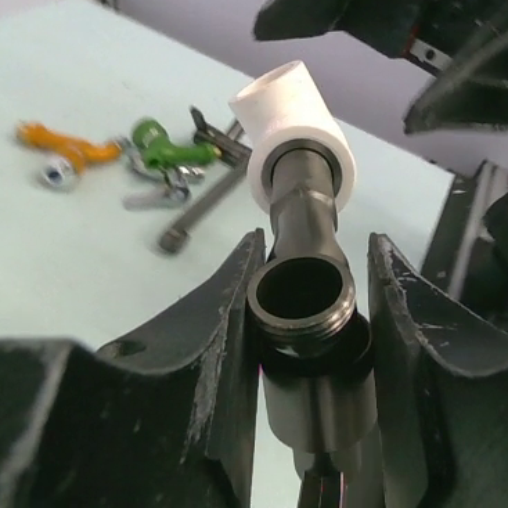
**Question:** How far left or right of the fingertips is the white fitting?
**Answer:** left 1.4 cm

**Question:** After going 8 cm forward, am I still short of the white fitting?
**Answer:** no

